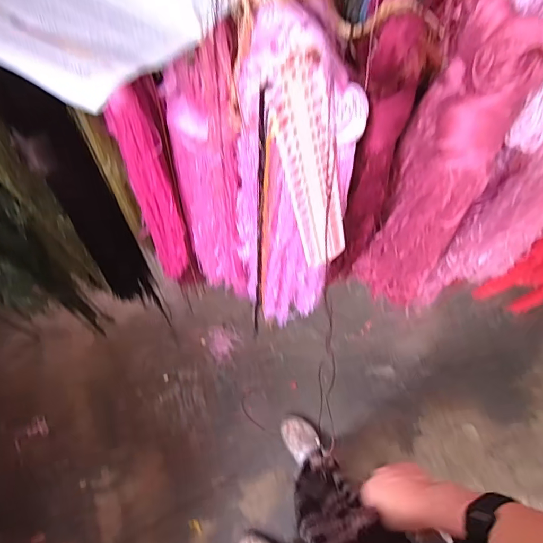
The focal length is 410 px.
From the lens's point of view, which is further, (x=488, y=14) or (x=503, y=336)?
(x=503, y=336)

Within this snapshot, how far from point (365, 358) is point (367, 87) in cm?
98.1

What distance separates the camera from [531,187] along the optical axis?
573 millimetres

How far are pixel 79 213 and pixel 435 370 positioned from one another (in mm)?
1149

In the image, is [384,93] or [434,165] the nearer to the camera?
[384,93]

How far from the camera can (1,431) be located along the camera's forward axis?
3.689 feet

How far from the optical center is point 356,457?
1.201m

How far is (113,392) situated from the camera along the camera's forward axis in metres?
1.226

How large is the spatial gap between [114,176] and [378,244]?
0.470 metres

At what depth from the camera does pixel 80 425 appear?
1179mm

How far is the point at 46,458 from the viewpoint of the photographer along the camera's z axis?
1126mm

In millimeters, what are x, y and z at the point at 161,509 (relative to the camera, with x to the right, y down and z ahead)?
(-305, 659, 1088)

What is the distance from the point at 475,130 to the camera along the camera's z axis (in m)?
0.466

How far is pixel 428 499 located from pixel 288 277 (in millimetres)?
361

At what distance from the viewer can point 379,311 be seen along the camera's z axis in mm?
1350

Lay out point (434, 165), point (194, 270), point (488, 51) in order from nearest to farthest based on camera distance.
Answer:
point (488, 51) < point (434, 165) < point (194, 270)

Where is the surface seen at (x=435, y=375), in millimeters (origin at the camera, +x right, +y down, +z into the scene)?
(504, 327, 1328)

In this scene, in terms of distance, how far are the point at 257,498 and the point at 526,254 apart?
2.896 ft

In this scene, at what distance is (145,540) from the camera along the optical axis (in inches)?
41.24

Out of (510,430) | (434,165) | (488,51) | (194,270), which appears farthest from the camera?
(510,430)

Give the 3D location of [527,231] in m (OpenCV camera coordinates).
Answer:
(0.414, -0.062, 0.723)

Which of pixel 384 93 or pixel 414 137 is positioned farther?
pixel 414 137

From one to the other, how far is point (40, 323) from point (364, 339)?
1.006 metres
